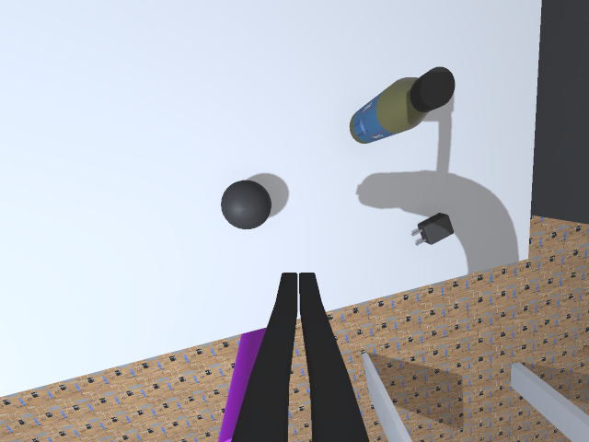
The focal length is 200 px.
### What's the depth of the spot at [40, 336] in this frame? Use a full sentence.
The camera depth at the spot at [40, 336] is 32.9 centimeters.

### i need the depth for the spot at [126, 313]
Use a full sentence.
Looking through the camera, the spot at [126, 313] is about 33.3 centimeters away.

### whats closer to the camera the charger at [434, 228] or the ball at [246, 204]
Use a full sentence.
Of the charger at [434, 228] and the ball at [246, 204], the lower depth value goes to the ball.

